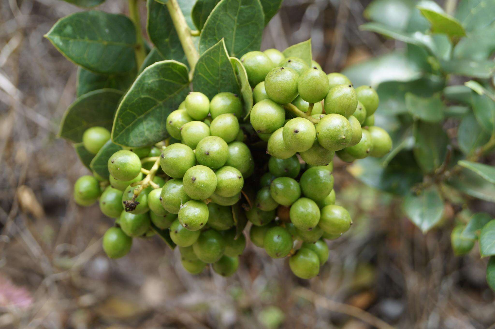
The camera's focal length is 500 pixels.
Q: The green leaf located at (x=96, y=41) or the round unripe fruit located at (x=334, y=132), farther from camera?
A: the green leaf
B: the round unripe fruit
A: A
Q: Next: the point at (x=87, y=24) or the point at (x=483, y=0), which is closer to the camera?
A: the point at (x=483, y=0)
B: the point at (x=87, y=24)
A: B
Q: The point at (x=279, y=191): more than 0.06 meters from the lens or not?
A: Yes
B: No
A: A
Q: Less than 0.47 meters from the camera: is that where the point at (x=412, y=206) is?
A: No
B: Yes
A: B
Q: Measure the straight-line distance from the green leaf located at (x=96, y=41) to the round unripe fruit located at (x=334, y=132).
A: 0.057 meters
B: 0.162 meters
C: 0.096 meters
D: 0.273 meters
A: C
